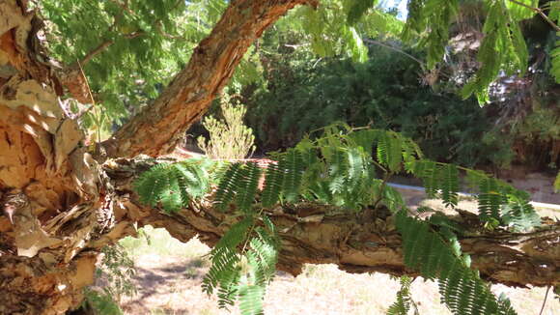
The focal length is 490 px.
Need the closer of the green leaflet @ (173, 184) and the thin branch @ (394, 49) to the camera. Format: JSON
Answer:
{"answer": "green leaflet"}
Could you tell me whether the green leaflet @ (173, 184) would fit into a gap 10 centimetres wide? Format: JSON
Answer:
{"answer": true}
